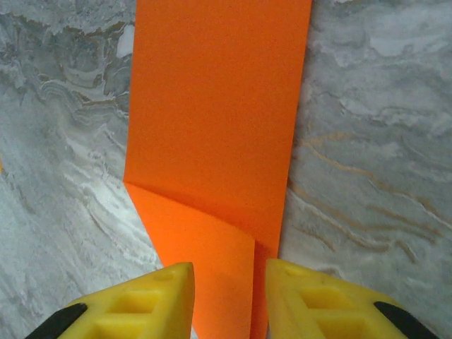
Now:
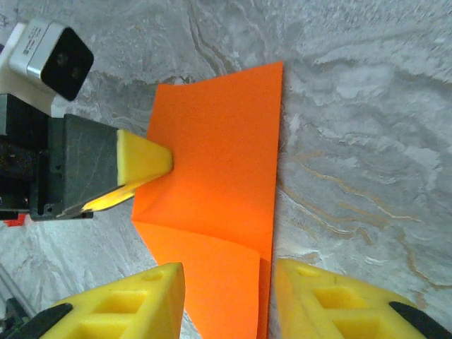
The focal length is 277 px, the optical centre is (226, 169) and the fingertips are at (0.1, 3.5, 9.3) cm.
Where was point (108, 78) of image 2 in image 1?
[28, 25]
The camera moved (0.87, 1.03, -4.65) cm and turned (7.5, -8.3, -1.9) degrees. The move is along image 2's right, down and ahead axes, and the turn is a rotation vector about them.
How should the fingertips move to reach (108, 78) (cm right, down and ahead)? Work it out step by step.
In image 1: (28, 25)
Lens distortion: small
With the camera's turn undone = (28, 25) rotated by (-7.5, 8.3, 1.9) degrees = (95, 73)
Disparity in x = 95 - 108 = -13 px
Pixels from centre = 95 - 226 = -131 px
Depth = (focal length * move right - pixels from centre * move ahead) / disparity = (277 * 0.87 - (-131) * (-4.65)) / (-13) = (240.99 - 609.15) / (-13) = -368.16 / (-13) = 28.3 cm
Right of the camera: about -12.2 cm
Down from the camera: about -9.4 cm
From the fingertips = (right, down, depth) - fingertips = (-12.2, -9.4, 28.3) - (0.1, 3.5, 9.3) = (-12.3, -12.9, 19.0) cm
Between the fingers? no
